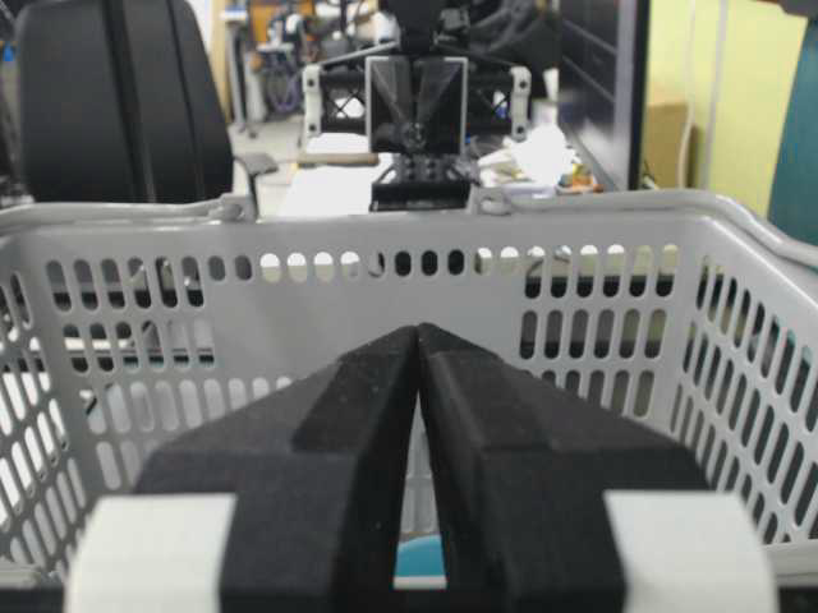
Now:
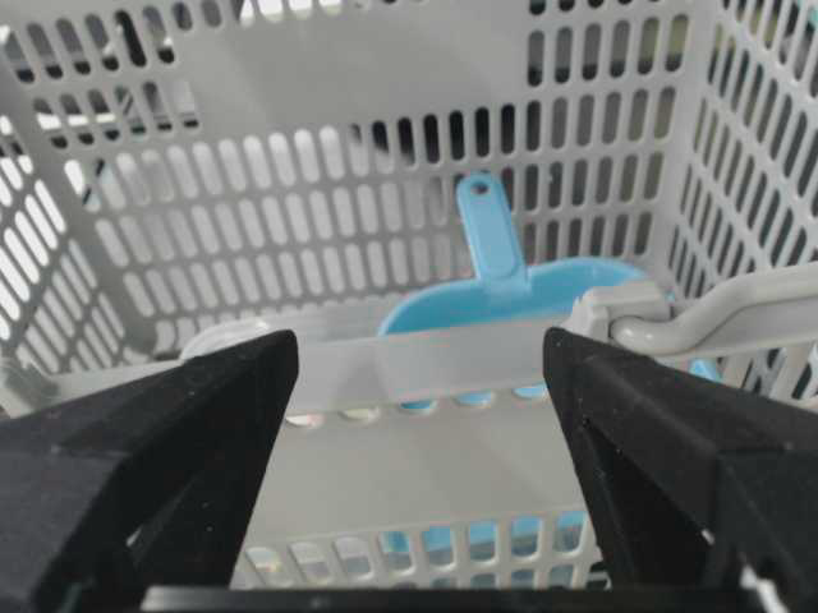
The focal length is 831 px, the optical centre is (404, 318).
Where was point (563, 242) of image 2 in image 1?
hidden
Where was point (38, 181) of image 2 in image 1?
[53, 399]
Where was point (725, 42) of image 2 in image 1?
[698, 337]
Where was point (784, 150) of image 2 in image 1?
[754, 438]
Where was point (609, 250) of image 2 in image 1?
hidden
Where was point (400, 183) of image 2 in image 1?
hidden
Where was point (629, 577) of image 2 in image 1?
on the gripper
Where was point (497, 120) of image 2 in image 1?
hidden
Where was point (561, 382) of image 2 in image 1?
on the gripper
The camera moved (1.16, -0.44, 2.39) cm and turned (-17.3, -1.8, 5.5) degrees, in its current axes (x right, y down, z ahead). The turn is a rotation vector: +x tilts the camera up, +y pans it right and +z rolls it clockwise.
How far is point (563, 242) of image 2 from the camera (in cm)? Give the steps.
Match in image 1: hidden, so can't triangulate
Estimated depth ≈ 50.7 cm
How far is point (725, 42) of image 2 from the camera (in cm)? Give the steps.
Match in image 1: (698, 337)
Lens distortion: small
With the camera's turn undone = (698, 337) rotated by (17.3, 1.8, -5.5) degrees = (730, 47)
Disparity in x = 730 − 725 = 5 px, too small to triangulate
Estimated depth ≈ 42.1 cm
